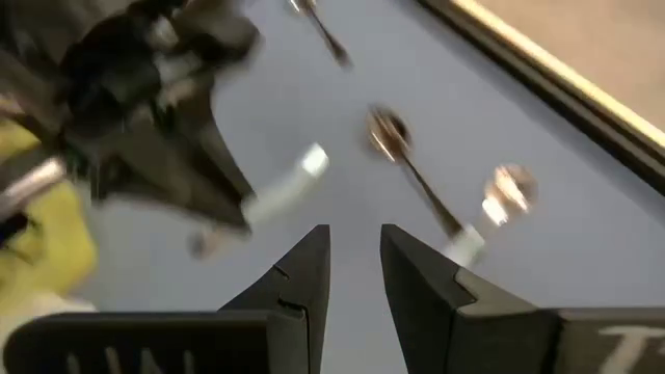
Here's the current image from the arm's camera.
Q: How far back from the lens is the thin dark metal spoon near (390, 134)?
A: 35.3 cm.
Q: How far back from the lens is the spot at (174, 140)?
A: 16.9 cm.
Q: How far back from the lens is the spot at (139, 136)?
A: 15.1 cm.
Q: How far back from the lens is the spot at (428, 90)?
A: 37.0 cm.
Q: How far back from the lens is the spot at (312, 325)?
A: 6.2 cm.
